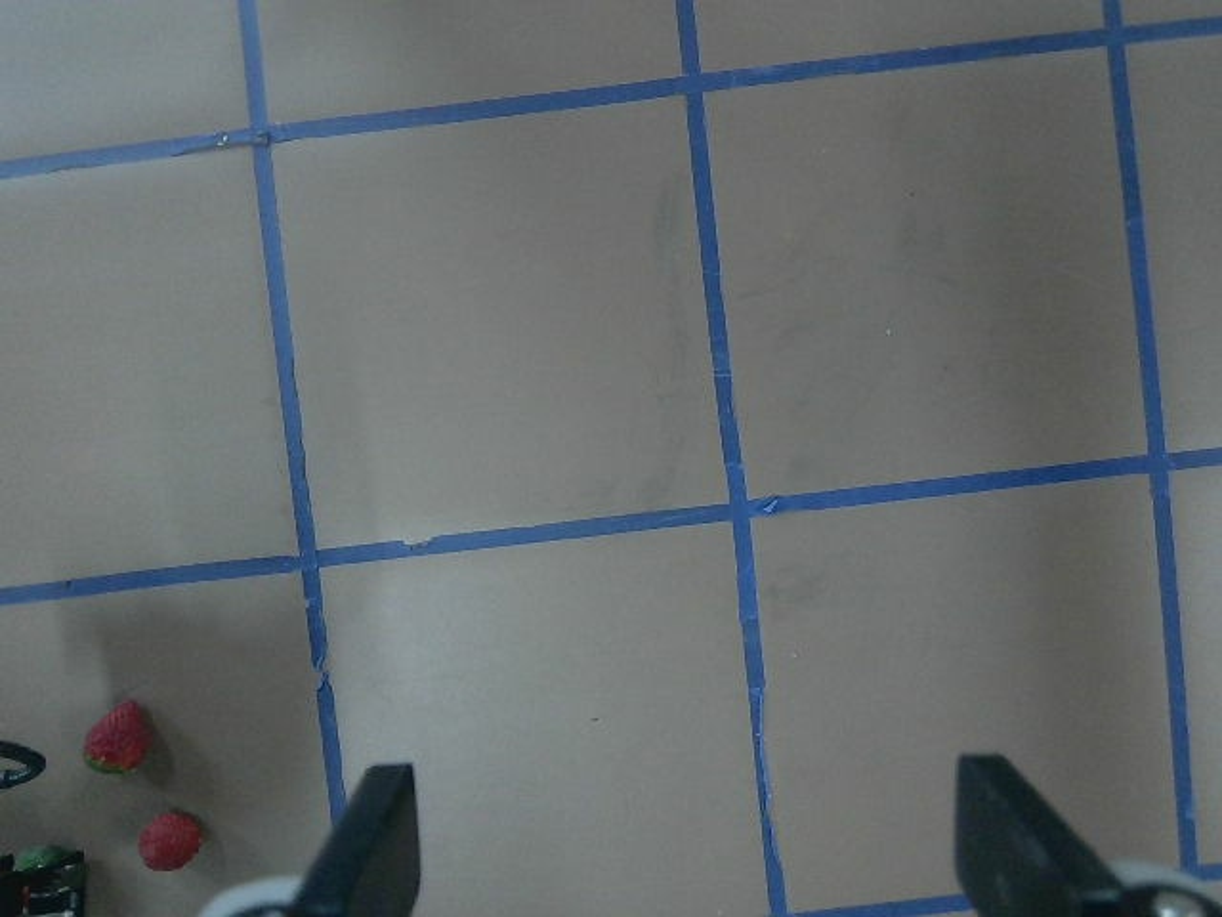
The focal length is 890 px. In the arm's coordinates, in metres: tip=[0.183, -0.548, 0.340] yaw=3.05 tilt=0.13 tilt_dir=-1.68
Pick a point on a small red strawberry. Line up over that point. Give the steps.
Small red strawberry: pixel (117, 744)
Where the gripper would land: (641, 582)
Gap right in the picture ≈ -0.284 m
Gap up in the picture ≈ -0.079 m
Picture right, in the arm's axes = (cos(yaw), sin(yaw)) = (cos(3.05), sin(3.05)) = (-0.996, 0.091)
Picture up, in the arm's axes = (-sin(yaw), cos(yaw)) = (-0.091, -0.996)
Move = gap right × picture right + gap up × picture up = -0.284 × (-0.996, 0.091) + (-0.079) × (-0.091, -0.996) = (0.290, 0.053) m
Goal = tip + move = (0.183, -0.548) + (0.290, 0.053) = (0.473, -0.495) m
Length of the move = √(0.290² + 0.053²) = 0.295 m
Lined up before the move (within 0.02 m)? 0.295 ≥ 0.02, so no
